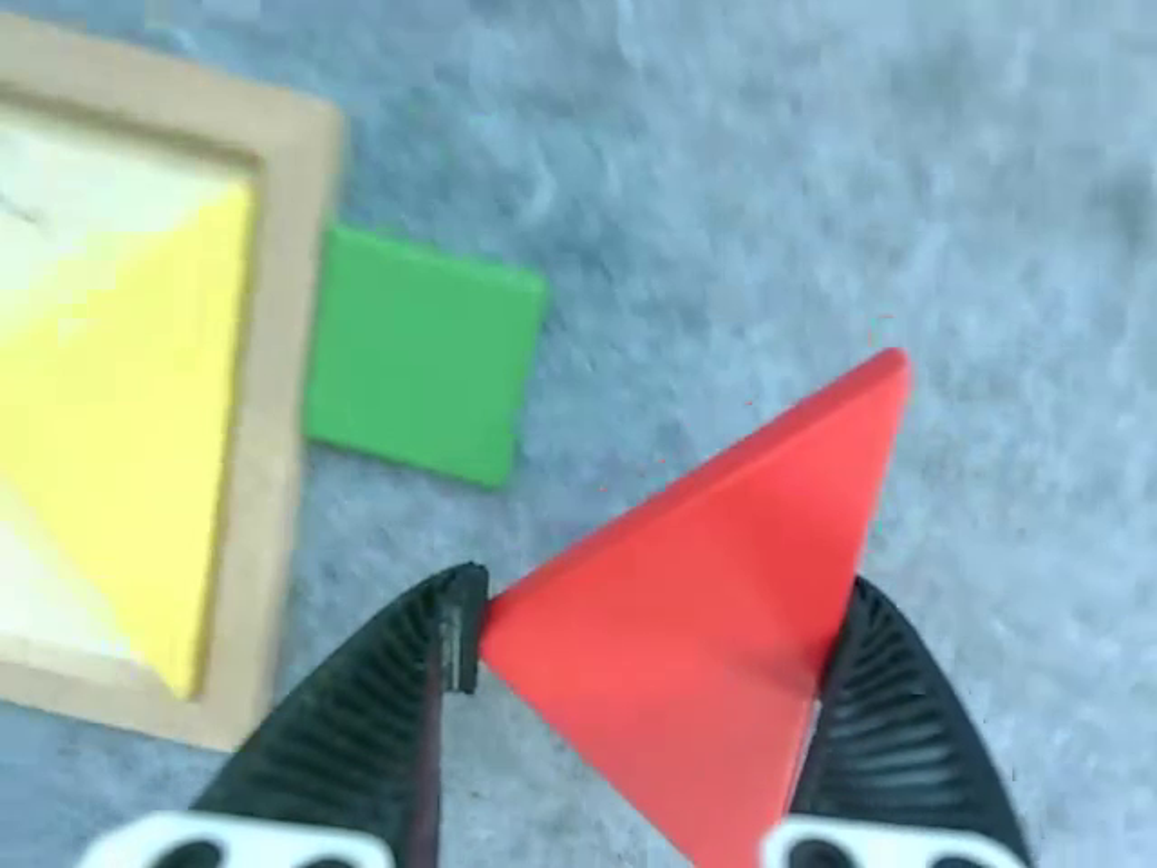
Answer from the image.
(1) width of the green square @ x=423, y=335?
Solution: 1.3 inches
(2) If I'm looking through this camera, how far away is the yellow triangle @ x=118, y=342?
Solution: 5.1 inches
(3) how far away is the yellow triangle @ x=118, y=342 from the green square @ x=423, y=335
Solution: 1.9 inches
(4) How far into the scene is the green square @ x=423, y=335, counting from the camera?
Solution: 5.1 inches
